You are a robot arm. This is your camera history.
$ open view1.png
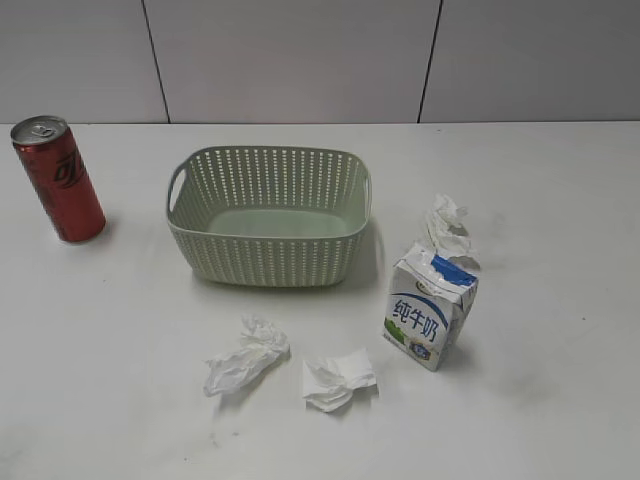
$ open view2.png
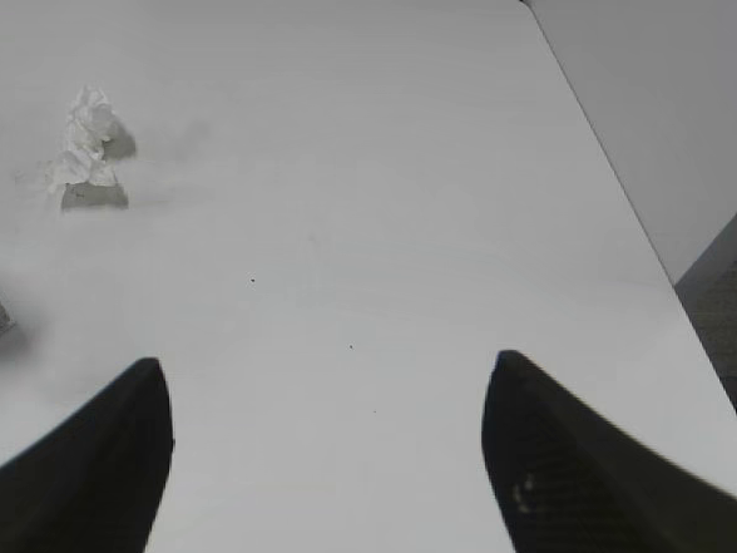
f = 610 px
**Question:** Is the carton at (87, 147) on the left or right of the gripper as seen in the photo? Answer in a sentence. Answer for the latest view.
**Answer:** That's left.

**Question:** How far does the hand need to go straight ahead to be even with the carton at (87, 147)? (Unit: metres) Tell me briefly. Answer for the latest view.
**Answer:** Roughly 0.367 m.

